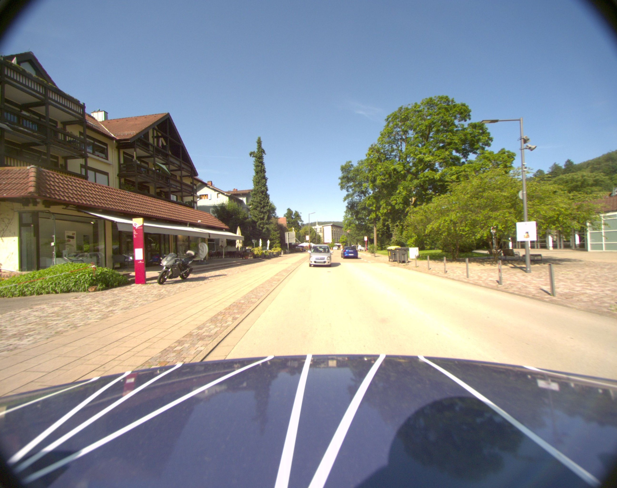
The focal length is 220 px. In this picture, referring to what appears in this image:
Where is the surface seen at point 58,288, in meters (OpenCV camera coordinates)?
(-7.98, 1.34, 6.88)

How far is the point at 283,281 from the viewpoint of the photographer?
10314 mm

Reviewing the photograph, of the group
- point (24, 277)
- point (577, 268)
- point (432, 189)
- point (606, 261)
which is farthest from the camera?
point (432, 189)

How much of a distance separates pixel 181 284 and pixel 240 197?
123 feet

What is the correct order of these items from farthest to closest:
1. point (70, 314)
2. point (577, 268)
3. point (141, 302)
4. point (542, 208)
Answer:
point (542, 208) > point (577, 268) > point (141, 302) > point (70, 314)

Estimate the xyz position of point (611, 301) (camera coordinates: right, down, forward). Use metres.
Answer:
(8.15, 1.48, 5.85)

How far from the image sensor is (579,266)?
38.4 ft

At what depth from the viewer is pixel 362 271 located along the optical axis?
14.1 m

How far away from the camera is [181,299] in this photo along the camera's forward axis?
6.71 m

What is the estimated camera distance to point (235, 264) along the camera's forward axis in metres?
17.8

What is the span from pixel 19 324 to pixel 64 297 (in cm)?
285

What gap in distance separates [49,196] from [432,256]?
2558 centimetres

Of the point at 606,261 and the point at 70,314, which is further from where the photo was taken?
the point at 606,261

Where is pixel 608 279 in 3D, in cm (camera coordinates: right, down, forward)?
(1143, 126, 829)

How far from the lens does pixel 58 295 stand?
6.91m

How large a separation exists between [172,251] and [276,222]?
3078cm

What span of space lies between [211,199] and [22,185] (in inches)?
1318

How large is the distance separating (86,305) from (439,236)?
61.8ft

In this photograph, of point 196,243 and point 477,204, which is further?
point 196,243

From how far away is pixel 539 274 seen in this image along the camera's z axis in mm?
10104

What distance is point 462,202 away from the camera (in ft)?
42.0

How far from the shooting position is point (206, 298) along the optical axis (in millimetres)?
6966

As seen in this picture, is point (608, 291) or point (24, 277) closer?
point (608, 291)
